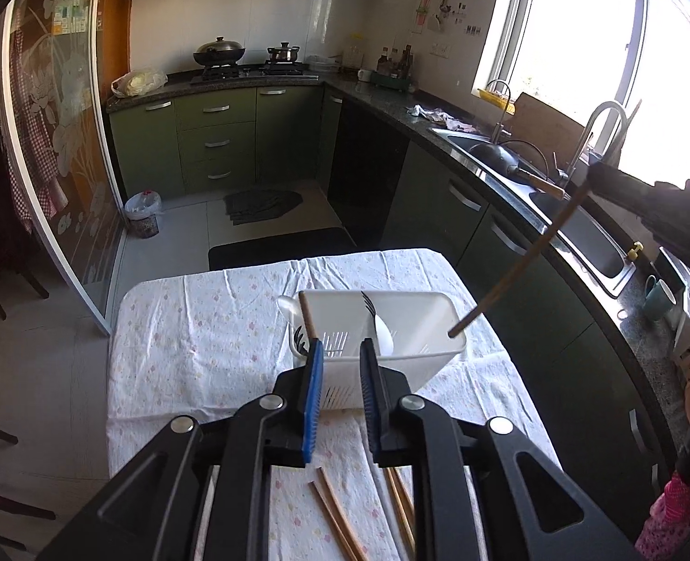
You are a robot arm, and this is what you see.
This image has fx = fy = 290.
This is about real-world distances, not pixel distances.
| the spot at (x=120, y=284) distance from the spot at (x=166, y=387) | 1305 millimetres |
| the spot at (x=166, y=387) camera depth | 296 millimetres |
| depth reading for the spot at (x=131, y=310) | 355 millimetres |
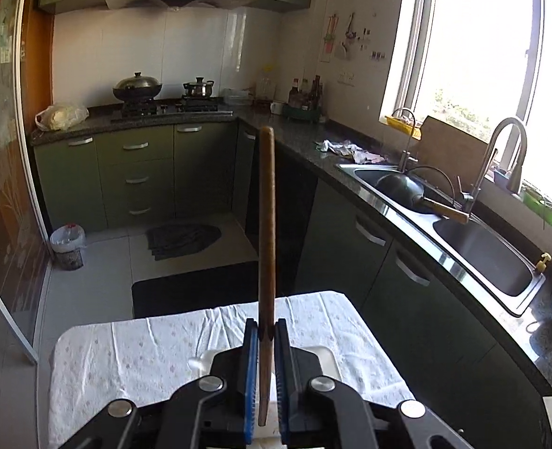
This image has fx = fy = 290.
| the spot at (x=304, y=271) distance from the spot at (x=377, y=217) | 529 millimetres |
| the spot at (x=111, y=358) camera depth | 384 millimetres |
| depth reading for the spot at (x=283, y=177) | 1314 millimetres |
